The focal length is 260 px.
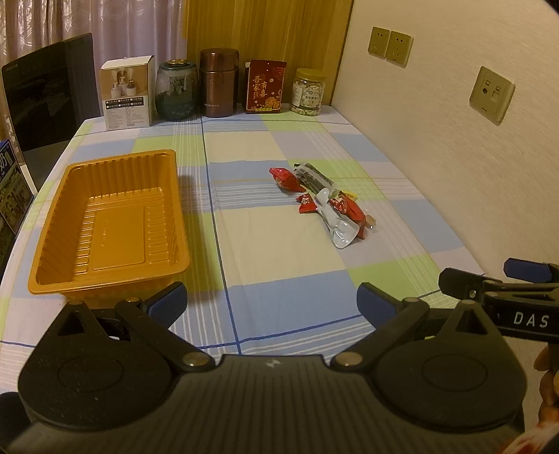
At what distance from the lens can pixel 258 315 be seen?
300 millimetres

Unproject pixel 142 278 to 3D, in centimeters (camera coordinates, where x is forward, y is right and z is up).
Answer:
(24.0, -13.4, -6.0)

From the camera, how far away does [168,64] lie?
564 millimetres

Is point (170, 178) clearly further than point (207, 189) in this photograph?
No

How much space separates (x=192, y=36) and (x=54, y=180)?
53.0 centimetres

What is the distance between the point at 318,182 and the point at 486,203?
34.2 centimetres

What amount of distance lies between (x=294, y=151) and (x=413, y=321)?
55.4cm

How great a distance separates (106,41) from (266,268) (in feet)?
5.26

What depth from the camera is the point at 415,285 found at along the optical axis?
0.35 metres

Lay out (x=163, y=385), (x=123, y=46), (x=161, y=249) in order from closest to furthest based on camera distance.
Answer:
(x=163, y=385)
(x=161, y=249)
(x=123, y=46)

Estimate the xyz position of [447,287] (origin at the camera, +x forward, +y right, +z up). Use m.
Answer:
(0.147, 0.122, -0.047)

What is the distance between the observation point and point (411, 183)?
22.31 inches

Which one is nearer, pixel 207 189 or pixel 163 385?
pixel 163 385

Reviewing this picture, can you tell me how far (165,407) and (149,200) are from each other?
1.413 ft

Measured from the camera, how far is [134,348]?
5.8 cm

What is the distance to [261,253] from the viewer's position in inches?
14.62

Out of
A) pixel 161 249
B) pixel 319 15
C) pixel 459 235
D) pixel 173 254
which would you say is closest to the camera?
pixel 173 254

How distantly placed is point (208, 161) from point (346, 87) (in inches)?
21.68

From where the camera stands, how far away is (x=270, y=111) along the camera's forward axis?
29.09 inches

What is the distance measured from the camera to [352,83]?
2.395 ft

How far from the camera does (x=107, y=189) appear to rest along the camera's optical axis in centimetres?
40.7

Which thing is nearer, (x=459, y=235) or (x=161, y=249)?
(x=161, y=249)

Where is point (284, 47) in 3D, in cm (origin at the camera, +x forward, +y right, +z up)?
(68.2, 3.8, 53.9)
